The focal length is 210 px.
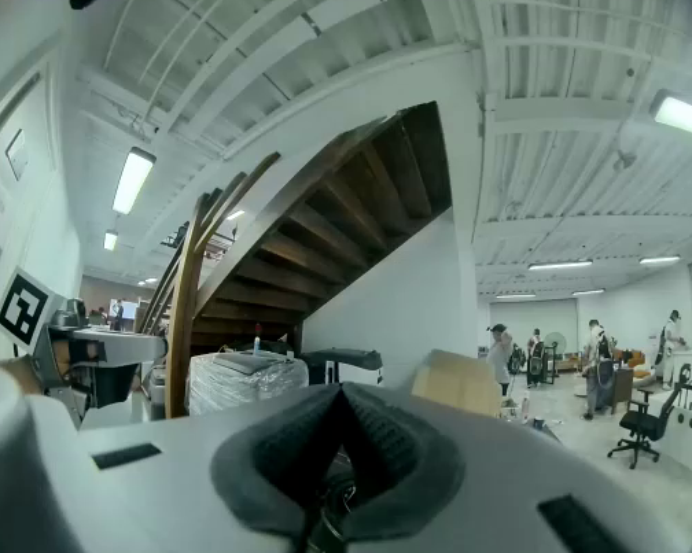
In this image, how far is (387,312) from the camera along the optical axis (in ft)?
6.718

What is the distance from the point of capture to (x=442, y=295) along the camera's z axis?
6.148 feet

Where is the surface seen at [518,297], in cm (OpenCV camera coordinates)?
(366.5, 41.1, 367.0)

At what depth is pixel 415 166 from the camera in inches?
51.77

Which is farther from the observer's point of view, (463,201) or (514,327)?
(514,327)

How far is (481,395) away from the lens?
40.55 inches

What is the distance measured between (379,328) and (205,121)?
2.171 m

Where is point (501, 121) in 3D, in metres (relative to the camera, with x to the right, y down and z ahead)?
(0.905, -0.907, 0.879)

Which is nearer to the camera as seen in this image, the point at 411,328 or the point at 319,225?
the point at 319,225

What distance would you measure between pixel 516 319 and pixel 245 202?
529.1 centimetres

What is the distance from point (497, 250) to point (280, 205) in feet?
11.501

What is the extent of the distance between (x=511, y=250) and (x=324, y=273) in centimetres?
323.2

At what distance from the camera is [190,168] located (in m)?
1.529

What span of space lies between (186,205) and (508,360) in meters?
4.574

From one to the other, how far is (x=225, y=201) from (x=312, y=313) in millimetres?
1503

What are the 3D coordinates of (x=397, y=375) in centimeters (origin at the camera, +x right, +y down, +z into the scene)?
(51.0, 96.9, 188.1)

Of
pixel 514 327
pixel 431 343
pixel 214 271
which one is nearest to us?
pixel 214 271

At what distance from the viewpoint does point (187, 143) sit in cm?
101.5

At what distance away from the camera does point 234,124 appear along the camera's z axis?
1165 mm

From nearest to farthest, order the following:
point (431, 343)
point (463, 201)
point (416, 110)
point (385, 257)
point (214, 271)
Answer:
point (416, 110), point (214, 271), point (463, 201), point (431, 343), point (385, 257)

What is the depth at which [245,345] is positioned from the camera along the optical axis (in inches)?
72.55

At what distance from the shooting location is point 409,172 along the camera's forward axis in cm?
137.6

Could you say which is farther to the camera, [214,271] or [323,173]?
[214,271]
